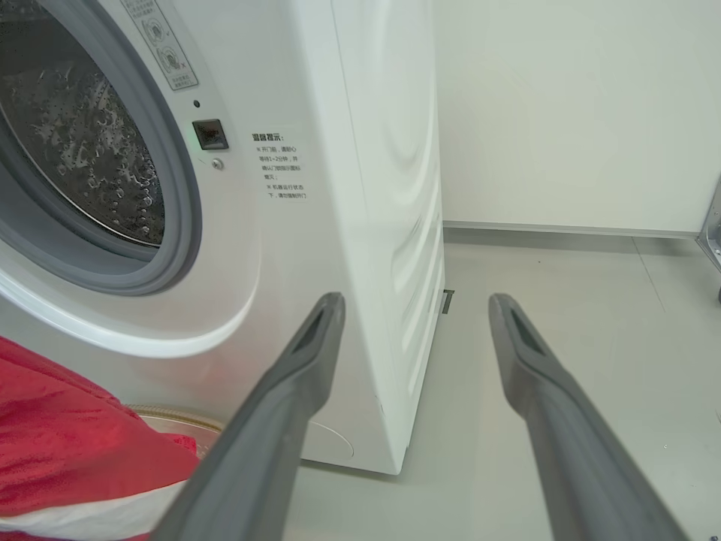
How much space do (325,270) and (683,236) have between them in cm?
91.2

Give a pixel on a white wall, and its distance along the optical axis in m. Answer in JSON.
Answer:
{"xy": [596, 113], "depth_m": 0.705}

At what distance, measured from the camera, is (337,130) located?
27.2 centimetres

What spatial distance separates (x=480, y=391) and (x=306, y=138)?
1.741ft

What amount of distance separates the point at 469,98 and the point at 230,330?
67.4 cm

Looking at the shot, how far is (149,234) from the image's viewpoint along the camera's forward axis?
1.647ft

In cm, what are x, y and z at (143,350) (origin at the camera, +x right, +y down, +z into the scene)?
(-26.9, 9.9, 47.7)

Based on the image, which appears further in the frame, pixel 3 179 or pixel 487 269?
pixel 487 269

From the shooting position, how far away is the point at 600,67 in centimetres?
66.3

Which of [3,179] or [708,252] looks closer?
[3,179]

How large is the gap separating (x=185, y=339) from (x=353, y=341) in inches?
8.89

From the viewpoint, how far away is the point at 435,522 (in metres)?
0.454

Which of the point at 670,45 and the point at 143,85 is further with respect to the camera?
the point at 670,45

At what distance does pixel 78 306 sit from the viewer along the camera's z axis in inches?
19.47

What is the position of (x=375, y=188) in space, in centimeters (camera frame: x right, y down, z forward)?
(1.4, -7.9, 35.5)

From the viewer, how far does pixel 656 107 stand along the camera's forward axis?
663 mm

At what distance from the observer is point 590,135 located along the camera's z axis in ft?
2.400

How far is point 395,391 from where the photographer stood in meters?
0.454
